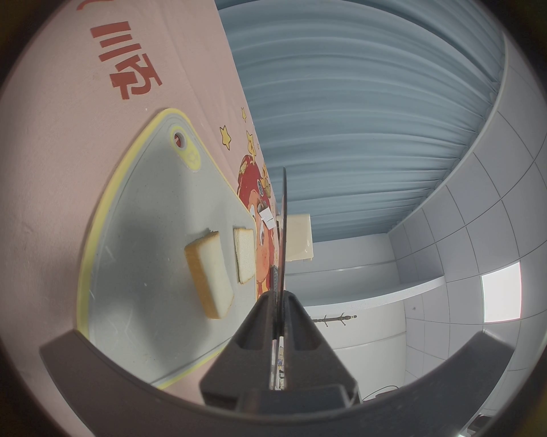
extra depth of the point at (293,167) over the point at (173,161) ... 1106 millimeters
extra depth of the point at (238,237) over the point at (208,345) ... 94 millimeters
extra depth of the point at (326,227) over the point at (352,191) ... 797 millimeters
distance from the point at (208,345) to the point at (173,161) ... 157 millimeters
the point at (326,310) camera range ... 1453 millimeters
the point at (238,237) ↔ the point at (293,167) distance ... 1123 millimeters
